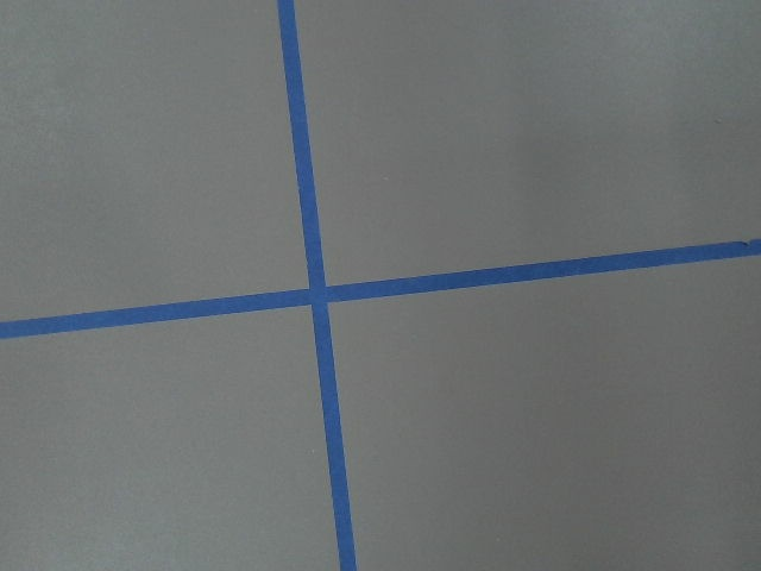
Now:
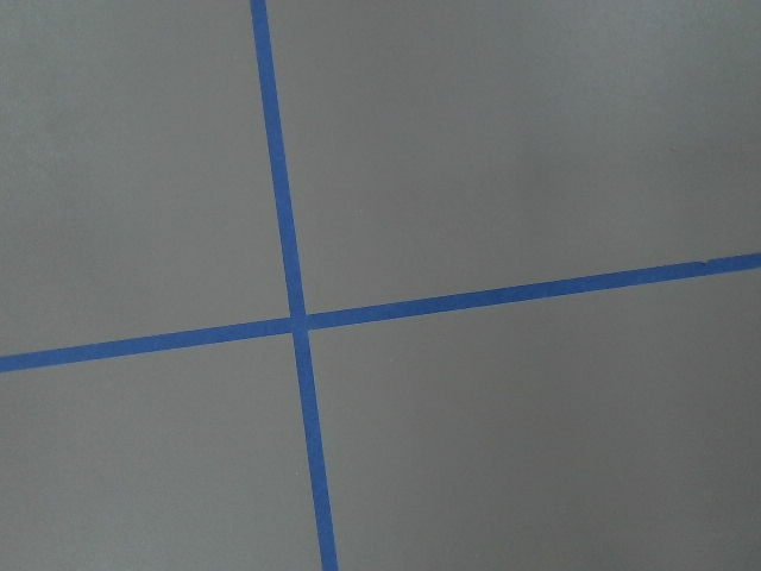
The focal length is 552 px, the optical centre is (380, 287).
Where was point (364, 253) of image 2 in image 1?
[388, 224]
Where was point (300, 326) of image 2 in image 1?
[319, 298]
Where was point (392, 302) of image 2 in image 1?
[417, 276]
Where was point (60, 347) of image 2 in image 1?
[68, 315]
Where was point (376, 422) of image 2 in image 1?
[396, 400]
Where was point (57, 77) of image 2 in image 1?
[67, 29]
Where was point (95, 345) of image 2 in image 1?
[105, 313]
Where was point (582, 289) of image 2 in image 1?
[616, 267]
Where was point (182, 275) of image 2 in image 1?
[197, 242]
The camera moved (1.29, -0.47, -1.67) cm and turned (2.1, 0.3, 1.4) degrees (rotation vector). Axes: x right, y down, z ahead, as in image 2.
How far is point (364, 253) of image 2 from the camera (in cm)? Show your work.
In image 1: (388, 224)
Lens distortion: small
Corrected for the turn = (388, 224) rotated by (-2.1, -0.3, -1.4) degrees = (384, 244)
Parallax in x = 384 - 364 = 20 px
Pixels from centre = 384 - 380 = 4 px
Depth = (focal length · move right - pixels from centre · move ahead) / parallax = (552 · 1.29 - 4 · (-1.67)) / 20 = (712.08 - (-6.68)) / 20 = 718.76 / 20 = 35.9 cm
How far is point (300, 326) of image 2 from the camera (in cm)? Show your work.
In image 1: (319, 298)
Lens distortion: small
Corrected for the turn = (319, 298) rotated by (-2.1, -0.3, -1.4) degrees = (317, 320)
Parallax in x = 317 - 300 = 17 px
Pixels from centre = 317 - 380 = -63 px
Depth = (focal length · move right - pixels from centre · move ahead) / parallax = (552 · 1.29 - (-63) · (-1.67)) / 17 = (712.08 - 105.21) / 17 = 606.87 / 17 = 35.7 cm
